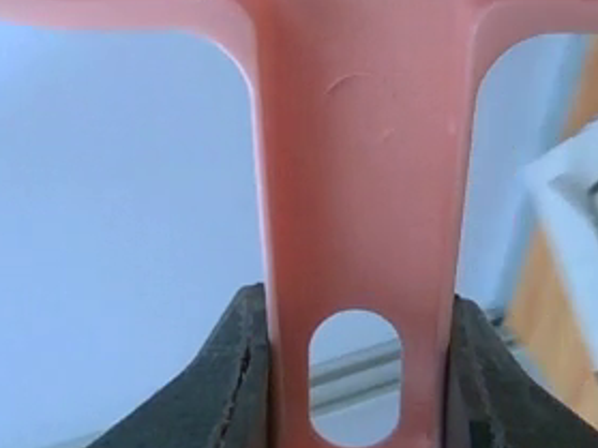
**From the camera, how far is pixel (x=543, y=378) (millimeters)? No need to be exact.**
~722 millimetres

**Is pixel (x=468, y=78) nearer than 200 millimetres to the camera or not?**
Yes

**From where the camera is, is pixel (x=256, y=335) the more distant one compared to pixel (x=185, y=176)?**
No

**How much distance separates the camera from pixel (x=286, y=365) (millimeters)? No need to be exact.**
~123 millimetres

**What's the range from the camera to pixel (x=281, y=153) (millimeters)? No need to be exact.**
~111 millimetres

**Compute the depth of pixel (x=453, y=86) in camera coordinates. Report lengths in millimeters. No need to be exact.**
~106 millimetres

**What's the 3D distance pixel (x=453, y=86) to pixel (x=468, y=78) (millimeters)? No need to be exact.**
~2 millimetres

